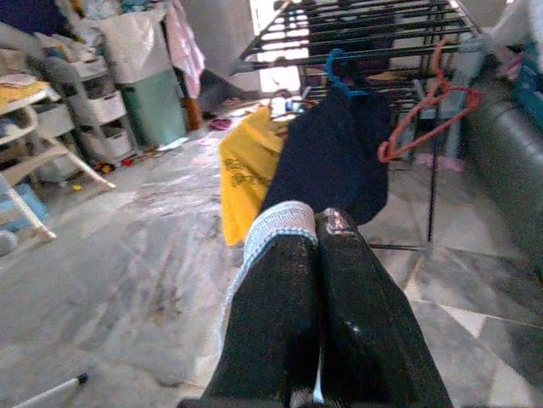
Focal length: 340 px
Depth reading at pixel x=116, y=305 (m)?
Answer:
Close to 1.292 m.
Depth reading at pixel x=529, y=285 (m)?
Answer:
Close to 1.126 m.
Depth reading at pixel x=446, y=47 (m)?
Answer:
Close to 0.682 m.
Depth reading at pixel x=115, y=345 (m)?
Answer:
Close to 1.150 m.
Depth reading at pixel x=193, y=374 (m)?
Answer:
Close to 1.033 m.
